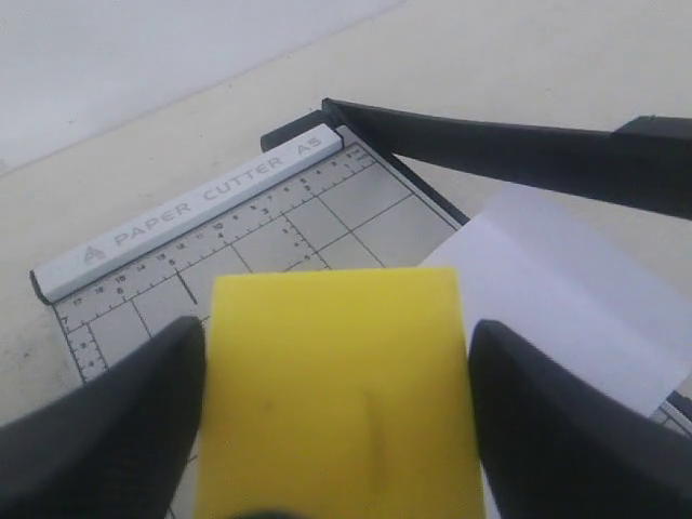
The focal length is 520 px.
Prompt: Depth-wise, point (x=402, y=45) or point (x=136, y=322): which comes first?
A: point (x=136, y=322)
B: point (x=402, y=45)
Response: A

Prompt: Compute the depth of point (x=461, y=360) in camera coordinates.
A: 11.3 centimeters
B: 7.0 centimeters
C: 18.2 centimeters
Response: A

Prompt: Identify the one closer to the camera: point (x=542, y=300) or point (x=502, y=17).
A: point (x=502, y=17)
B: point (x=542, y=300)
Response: B

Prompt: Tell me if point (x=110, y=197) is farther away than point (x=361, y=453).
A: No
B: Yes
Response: B

